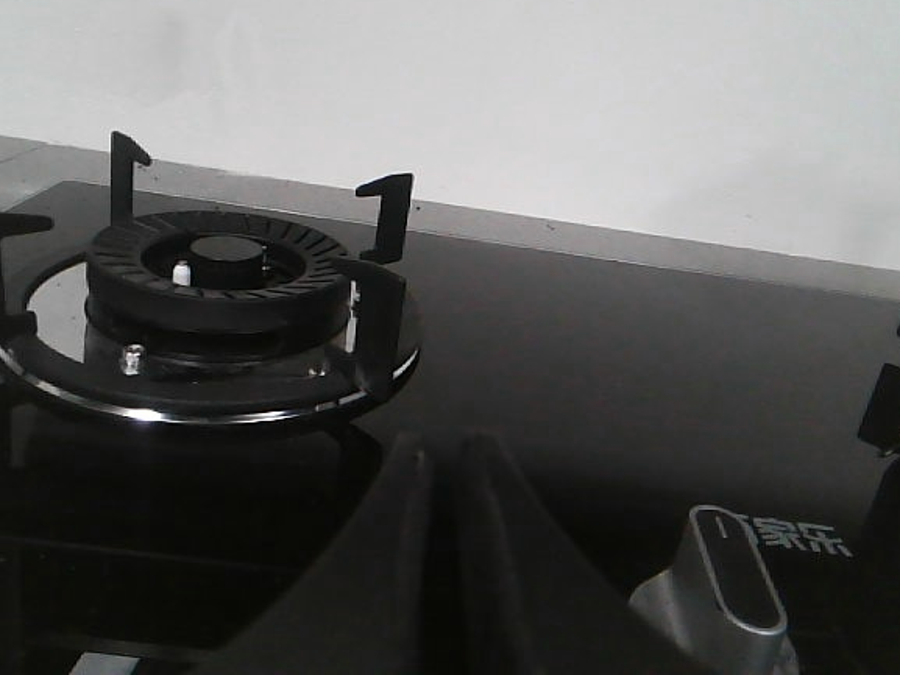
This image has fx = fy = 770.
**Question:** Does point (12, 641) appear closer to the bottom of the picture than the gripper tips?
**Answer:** Yes.

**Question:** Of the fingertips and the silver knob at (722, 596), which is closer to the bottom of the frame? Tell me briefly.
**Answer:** The silver knob at (722, 596) is closer to the bottom edge than the fingertips.

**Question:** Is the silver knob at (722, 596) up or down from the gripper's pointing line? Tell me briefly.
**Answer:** Move the gripper down.

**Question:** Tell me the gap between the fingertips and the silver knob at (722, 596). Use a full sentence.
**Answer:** From the end effector fingertips to the silver knob at (722, 596) it is 9.4 cm.

